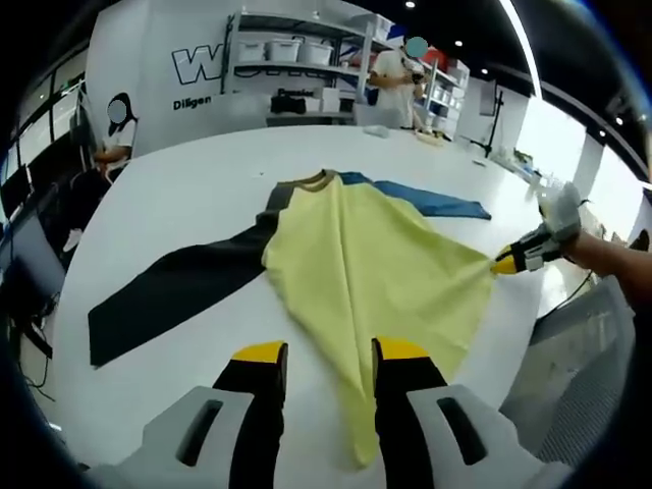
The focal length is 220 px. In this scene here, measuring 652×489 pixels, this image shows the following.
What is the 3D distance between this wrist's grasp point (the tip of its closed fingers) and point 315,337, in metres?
0.077

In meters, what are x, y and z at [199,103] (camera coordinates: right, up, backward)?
(-1.437, 1.542, -1.656)

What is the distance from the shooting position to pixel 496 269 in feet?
0.919

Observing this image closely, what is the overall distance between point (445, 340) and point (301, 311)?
160 mm

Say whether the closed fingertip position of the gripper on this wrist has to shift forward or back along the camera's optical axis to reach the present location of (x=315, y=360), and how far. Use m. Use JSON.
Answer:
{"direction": "forward", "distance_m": 0.052}

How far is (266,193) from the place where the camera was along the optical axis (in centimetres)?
39.8

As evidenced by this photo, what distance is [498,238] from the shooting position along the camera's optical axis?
1.256 feet

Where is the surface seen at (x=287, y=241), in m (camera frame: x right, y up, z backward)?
(-0.054, 0.003, -0.269)

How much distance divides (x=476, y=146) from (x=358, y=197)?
1849 mm

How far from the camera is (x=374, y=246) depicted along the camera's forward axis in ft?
0.990

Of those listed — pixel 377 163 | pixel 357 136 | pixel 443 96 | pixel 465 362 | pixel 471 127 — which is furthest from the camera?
pixel 471 127

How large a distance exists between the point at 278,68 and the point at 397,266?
2769 mm

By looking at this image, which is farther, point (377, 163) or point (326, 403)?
point (377, 163)

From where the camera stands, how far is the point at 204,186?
40.3cm

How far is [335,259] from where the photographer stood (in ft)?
0.872

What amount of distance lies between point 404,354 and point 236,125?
197.8 cm

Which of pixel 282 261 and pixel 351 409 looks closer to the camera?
pixel 351 409

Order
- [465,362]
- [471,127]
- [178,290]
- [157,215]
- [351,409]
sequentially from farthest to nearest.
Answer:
[471,127], [157,215], [178,290], [465,362], [351,409]

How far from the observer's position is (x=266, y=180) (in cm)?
44.0

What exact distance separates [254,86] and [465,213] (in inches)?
101.55

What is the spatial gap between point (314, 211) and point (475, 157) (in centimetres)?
151.2

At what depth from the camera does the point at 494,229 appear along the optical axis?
411mm

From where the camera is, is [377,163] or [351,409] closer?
[351,409]

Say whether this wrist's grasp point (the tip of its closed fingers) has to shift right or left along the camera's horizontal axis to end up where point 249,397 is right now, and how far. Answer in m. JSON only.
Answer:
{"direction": "left", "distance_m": 0.026}

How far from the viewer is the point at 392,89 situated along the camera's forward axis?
1.238 meters

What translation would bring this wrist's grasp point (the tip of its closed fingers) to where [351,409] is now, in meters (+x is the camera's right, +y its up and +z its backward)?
(0.020, -0.086, -0.017)

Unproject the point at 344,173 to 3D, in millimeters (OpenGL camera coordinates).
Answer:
(32, 160, -470)
